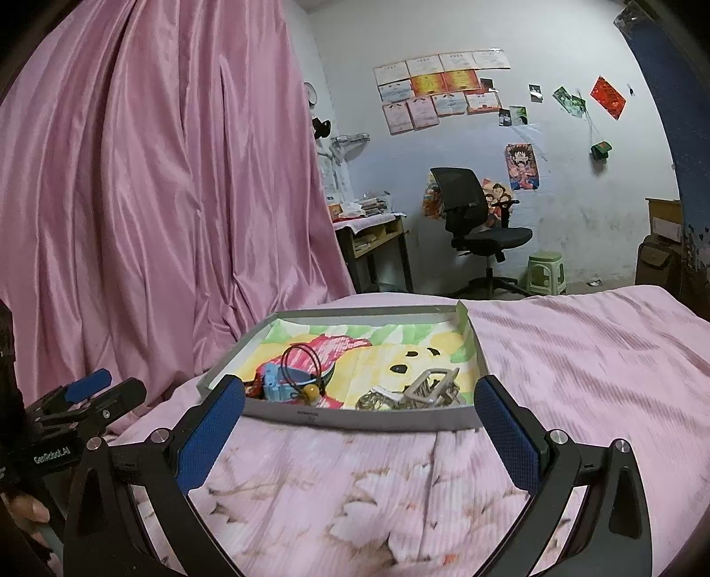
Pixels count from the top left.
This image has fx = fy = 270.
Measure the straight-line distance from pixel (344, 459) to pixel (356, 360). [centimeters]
My estimate is 17.5 cm.

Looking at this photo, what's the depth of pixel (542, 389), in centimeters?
The depth is 25.1 cm.

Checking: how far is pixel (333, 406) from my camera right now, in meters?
It's 0.296 m away.

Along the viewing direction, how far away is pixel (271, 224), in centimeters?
103.1 cm, roughly.

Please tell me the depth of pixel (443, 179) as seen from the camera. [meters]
Estimated at 1.642 m.

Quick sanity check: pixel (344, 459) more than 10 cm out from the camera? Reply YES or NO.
YES

